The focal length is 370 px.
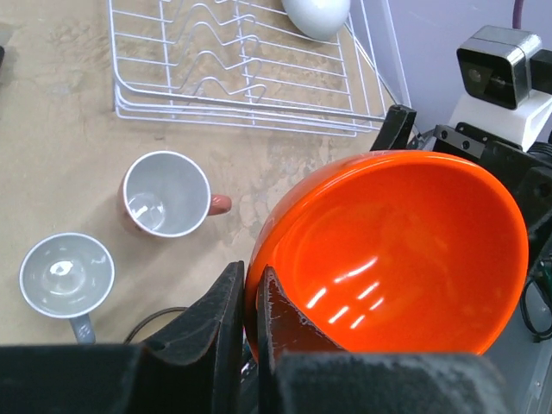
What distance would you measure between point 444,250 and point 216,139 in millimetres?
378

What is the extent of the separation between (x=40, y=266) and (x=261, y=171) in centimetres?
29.8

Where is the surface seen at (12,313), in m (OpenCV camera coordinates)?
(-0.246, 0.100, 0.340)

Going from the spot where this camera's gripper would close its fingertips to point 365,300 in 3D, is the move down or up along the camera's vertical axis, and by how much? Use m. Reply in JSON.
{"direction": "down", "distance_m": 0.019}

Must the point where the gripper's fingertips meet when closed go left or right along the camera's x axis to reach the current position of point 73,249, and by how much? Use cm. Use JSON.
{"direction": "left", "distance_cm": 16.4}

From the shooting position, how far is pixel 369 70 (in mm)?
691

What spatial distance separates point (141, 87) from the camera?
45.2 cm

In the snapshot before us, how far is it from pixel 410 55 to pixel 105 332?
68.0 centimetres

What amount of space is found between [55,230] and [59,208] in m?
0.023

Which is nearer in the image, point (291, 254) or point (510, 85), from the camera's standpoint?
point (291, 254)

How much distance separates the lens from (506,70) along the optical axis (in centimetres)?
21.4

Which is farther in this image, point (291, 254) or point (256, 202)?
point (256, 202)

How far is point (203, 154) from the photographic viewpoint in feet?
1.569

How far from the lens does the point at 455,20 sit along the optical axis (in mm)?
623

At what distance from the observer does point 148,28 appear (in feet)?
1.550

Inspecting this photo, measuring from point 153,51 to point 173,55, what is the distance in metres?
0.027

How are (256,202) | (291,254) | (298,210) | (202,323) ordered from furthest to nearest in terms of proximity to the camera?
(256,202) > (291,254) > (298,210) > (202,323)

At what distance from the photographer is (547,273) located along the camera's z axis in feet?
2.724

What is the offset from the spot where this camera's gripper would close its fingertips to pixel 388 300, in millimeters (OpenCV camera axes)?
(62, 19, 28)

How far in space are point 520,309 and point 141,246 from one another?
2.544 ft

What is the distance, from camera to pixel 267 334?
80 millimetres

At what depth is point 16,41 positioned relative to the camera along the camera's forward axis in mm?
389

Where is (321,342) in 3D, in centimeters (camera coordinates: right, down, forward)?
(0.9, 2.7, 7.3)

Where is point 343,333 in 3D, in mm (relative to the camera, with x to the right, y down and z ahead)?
(31, 59, 173)

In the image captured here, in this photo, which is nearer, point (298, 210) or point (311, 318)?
point (298, 210)

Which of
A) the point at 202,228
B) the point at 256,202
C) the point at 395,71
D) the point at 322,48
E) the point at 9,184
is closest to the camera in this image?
the point at 9,184

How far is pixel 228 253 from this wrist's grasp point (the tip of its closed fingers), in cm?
32.7
